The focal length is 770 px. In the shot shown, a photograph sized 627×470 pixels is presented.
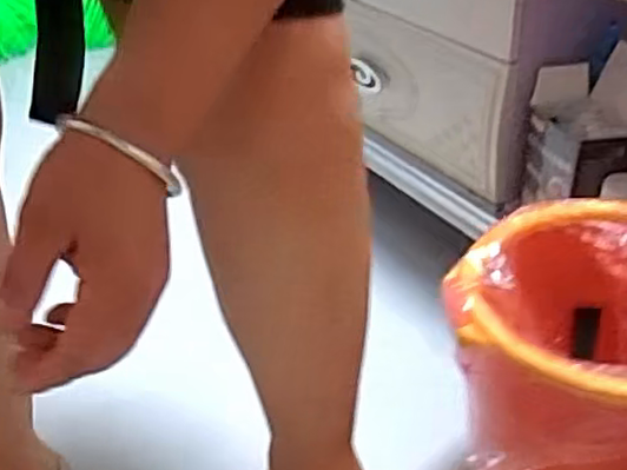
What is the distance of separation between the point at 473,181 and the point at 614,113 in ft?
0.633

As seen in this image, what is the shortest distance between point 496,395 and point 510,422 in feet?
0.078

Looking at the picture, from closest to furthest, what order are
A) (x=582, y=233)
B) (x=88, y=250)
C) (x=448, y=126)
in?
(x=88, y=250) → (x=582, y=233) → (x=448, y=126)

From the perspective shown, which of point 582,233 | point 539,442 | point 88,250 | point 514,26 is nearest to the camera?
point 88,250

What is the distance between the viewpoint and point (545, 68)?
909 millimetres

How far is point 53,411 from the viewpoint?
81.0cm

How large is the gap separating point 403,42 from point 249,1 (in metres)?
0.654

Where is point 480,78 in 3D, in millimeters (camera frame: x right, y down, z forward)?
(194, -181, 927)

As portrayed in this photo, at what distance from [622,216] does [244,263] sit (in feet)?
1.235

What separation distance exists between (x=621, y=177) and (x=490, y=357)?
1.080 ft

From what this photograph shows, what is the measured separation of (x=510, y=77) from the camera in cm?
90.9

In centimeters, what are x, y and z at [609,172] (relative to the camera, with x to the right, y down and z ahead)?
(31.6, -6.5, 84.6)

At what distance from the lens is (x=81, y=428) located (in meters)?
0.820

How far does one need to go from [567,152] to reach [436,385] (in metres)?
0.347

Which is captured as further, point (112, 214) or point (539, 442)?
point (539, 442)

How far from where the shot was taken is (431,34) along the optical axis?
96.5 centimetres

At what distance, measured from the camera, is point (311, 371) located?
0.617m

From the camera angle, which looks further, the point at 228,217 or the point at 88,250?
the point at 228,217

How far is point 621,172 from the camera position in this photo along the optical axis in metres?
0.840

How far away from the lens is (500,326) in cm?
58.6

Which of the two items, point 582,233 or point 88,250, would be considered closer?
point 88,250

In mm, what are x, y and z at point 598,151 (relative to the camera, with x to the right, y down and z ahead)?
(298, -86, 831)

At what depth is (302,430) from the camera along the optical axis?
640 millimetres
